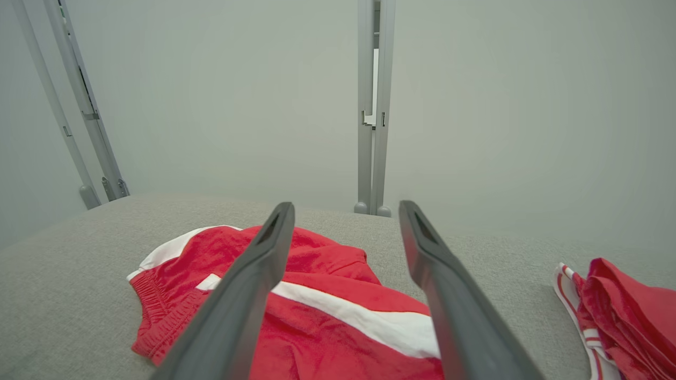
Query: Please report the distance between the lens and the spot at pixel column 193, row 55.
1. 52.9 inches
2. 29.9 inches
3. 93.5 inches
Result: 2.
Query: Which is at a greater distance from the camera, the garment at pixel column 326, row 312 or the spot at pixel column 588, row 130?
1. the spot at pixel column 588, row 130
2. the garment at pixel column 326, row 312
Result: 1.
Query: Report the depth difference of the spot at pixel column 324, row 147 with respect to the spot at pixel column 467, row 48.
1. 31.8 inches
2. 15.6 inches
3. 7.7 inches
Result: 3.
Query: Quick sanity check: the spot at pixel column 190, row 45 more than 60 inches out from the camera?
1. Yes
2. No
Result: 2.
Query: Is the gap between the camera and the spot at pixel column 451, row 291 smaller than 2 inches?
1. Yes
2. No
Result: 2.
